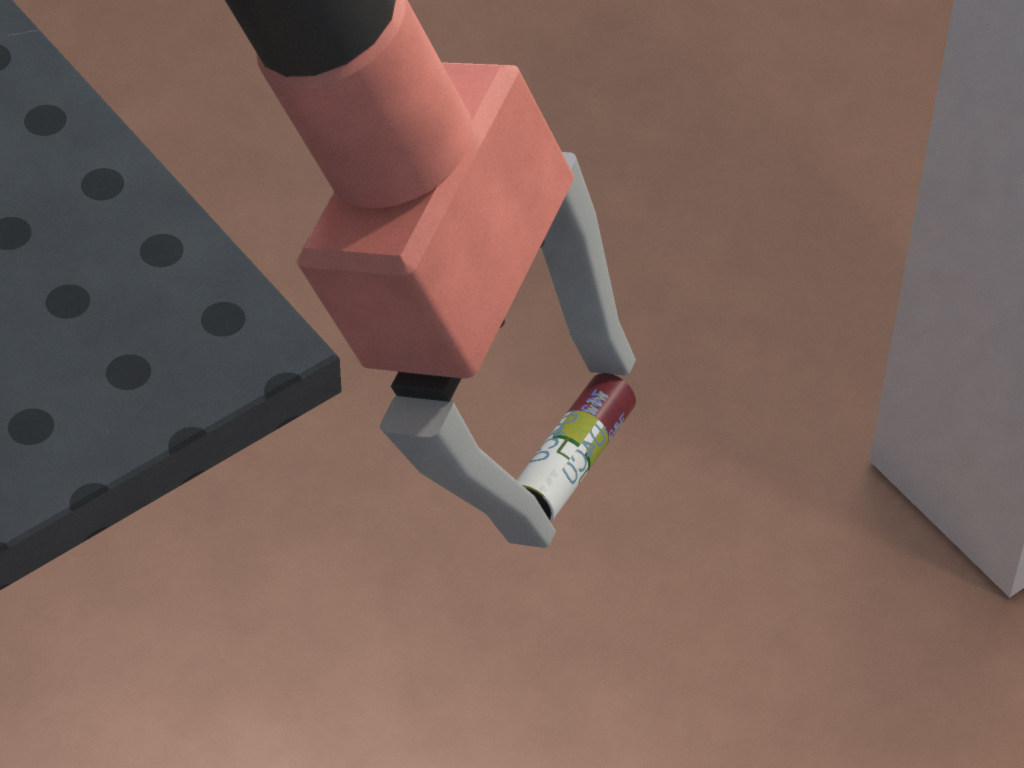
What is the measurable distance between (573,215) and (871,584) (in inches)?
56.28

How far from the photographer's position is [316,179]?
2.640 metres

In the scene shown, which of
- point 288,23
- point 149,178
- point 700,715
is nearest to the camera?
point 288,23

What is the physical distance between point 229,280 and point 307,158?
4.235 ft

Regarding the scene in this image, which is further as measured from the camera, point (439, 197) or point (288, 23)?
point (439, 197)

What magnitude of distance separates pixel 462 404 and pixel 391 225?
5.205 ft

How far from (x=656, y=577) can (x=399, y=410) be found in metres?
1.453

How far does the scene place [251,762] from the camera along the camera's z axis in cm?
227.3

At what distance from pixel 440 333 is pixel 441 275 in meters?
0.019

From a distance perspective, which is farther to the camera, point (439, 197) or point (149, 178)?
point (149, 178)

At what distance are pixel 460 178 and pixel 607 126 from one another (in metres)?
1.785

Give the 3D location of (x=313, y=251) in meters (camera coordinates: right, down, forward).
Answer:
(-0.061, -0.041, 0.909)

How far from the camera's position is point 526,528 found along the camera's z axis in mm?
994

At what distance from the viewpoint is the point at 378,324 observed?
0.922 m

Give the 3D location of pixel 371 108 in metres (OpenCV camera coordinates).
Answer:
(-0.042, -0.082, 0.874)

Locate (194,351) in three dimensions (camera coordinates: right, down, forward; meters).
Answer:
(-0.146, -0.015, 1.349)

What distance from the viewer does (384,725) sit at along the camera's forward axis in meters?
2.294

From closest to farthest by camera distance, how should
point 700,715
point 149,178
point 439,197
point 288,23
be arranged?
point 288,23
point 439,197
point 149,178
point 700,715

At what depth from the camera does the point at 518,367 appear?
8.241 feet

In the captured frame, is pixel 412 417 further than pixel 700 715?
No

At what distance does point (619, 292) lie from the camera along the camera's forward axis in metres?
2.564

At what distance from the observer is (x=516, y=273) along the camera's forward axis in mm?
942

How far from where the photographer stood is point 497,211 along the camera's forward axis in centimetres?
92.9
